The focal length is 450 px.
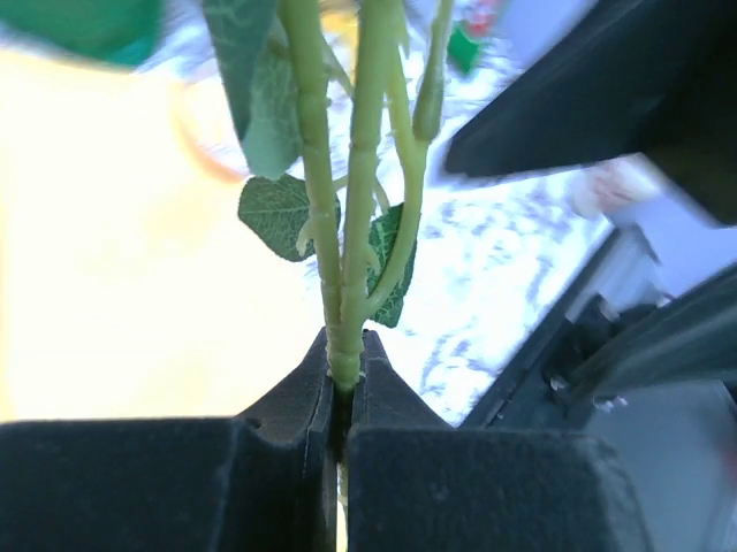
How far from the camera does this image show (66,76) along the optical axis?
0.381m

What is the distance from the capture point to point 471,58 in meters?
0.634

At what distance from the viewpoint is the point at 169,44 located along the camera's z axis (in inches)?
17.18

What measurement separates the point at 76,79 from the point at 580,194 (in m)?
0.681

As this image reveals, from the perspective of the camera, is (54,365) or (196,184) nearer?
(54,365)

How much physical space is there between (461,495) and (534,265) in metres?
0.673

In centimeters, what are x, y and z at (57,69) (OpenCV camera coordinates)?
(-26.7, -18.0, 37.9)

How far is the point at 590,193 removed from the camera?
708 millimetres

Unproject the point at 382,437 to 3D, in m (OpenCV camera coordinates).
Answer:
(0.001, 0.012, 0.033)

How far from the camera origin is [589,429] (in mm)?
638

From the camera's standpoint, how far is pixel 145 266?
1.262 feet

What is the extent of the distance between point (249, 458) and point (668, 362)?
9.6 centimetres

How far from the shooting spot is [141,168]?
399 millimetres

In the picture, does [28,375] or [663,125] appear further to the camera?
[28,375]

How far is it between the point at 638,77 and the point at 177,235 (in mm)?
375

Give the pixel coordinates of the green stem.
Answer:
[351,173]

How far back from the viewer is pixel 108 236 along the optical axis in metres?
0.374

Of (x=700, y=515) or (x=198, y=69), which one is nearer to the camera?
(x=198, y=69)
